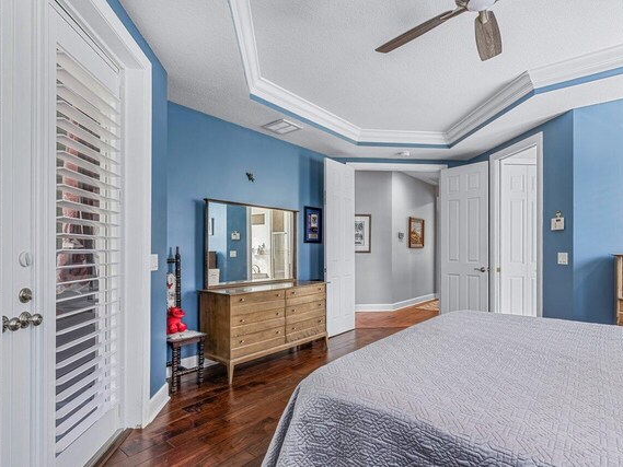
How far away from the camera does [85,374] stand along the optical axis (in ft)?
5.80

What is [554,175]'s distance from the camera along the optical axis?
3.23 meters

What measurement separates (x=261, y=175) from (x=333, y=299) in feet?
5.76

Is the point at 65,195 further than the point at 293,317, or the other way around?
the point at 293,317

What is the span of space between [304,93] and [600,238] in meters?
2.81

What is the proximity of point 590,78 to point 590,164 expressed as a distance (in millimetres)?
714

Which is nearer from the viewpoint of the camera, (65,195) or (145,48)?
(65,195)

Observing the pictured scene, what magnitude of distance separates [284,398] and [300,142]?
279 centimetres

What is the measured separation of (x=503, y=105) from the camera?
10.6 feet

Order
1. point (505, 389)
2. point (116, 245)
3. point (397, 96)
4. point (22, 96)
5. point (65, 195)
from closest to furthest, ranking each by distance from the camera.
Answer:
point (505, 389)
point (22, 96)
point (65, 195)
point (116, 245)
point (397, 96)

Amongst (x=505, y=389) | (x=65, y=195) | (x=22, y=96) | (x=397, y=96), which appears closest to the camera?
(x=505, y=389)

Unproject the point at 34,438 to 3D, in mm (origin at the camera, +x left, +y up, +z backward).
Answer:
(1002, -741, -1316)

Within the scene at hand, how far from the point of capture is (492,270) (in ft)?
13.6

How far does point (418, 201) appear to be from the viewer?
6978 millimetres

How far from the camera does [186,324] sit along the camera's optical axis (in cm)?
319

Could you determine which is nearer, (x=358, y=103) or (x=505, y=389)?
(x=505, y=389)

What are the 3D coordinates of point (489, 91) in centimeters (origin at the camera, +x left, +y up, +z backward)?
(-161, 128, -320)

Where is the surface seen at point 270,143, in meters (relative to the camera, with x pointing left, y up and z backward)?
(0.45, 1.01, -4.02)

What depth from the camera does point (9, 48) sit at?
1.21m

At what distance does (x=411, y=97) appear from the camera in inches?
133

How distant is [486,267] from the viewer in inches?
166

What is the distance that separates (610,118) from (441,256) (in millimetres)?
2368

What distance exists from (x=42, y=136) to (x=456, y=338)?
1.89 m
